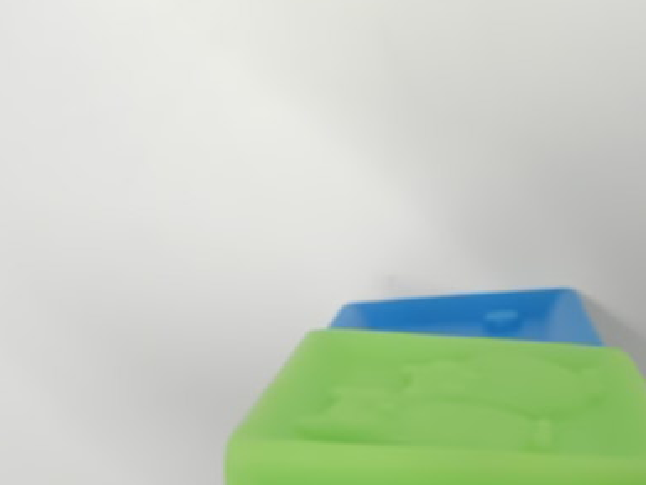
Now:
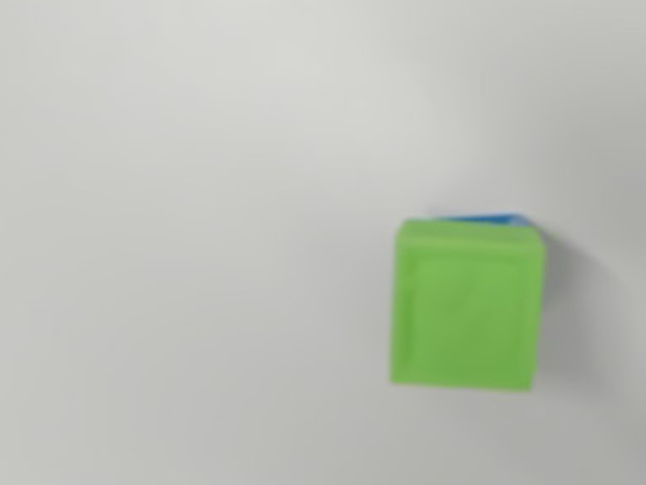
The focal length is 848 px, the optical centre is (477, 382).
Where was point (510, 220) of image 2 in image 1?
[554, 306]
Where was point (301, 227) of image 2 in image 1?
[126, 313]
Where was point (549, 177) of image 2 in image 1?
[636, 212]
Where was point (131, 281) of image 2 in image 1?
out of view
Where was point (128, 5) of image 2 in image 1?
out of view
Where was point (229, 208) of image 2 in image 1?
out of view
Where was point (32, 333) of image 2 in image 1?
out of view
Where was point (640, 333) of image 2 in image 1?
out of view
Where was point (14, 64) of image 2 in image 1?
out of view
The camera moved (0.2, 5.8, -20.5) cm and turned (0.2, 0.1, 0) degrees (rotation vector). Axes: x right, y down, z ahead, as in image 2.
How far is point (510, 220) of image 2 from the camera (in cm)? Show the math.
Same point in image 1: (554, 306)
Lens distortion: small
With the camera's turn undone = (554, 306) rotated by (-0.2, -0.1, 0) degrees = (552, 309)
Parallax in y = 309 - 220 = 89 px
Pixels from centre = 309 - 382 = -73 px
Depth = (focal length · move down - pixels from centre · move ahead) / parallax = (848 · 5.8 - (-73) · (-20.5)) / 89 = (4918.4 - 1496.5) / 89 = 3421.9 / 89 = 38.4 cm
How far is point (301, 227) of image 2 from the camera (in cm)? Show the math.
Same point in image 1: (126, 313)
Lens distortion: small
With the camera's turn undone = (126, 313) rotated by (-0.2, -0.1, 0) degrees = (124, 316)
Parallax in x = 124 - 301 = -177 px
Pixels from centre = 124 - 477 = -353 px
Depth = (focal length · move right - pixels from centre · move ahead) / parallax = (848 · 0.2 - (-353) · (-20.5)) / (-177) = (169.6 - 7236.5) / (-177) = -7066.9 / (-177) = 39.9 cm
